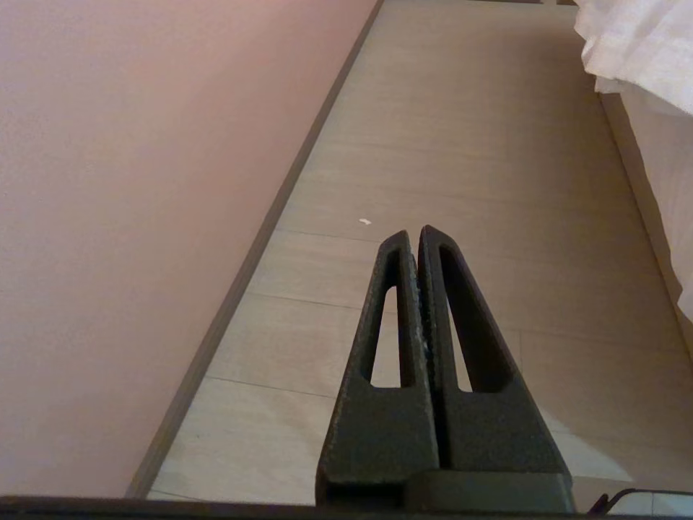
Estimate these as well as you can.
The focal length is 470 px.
Determine whether the spot at (84, 253) or the spot at (484, 248) is closer to the camera. Answer in a sentence. Answer: The spot at (84, 253) is nearer the lens.
the depth at the spot at (323, 185)? Tell me briefly. Answer: Looks like 123.3 cm.
Quick sanity check: the spot at (171, 121) more than 110 cm out from the camera? Write 1 for yes and 0 for no. Answer: 0
what is distance of the spot at (648, 197) to the camera
Tell me briefly. Answer: 107.9 cm or so.
Which would the camera see as farther away: the spot at (143, 137) or the spot at (308, 262)? Answer in a sentence. Answer: The spot at (308, 262) is further.
Give an estimate of the distance between the spot at (143, 137) and the spot at (648, 197). Answer in a sentence. Answer: The distance is about 108.1 cm.
I'm wondering how far the spot at (84, 253) is from the spot at (323, 185). Answer in a sentence. Answer: I get 74.7 cm.
What's the as-the-crow-flies distance from the spot at (171, 121) to the spot at (308, 262)? Tell me briefly. Answer: Straight line: 44.8 cm.
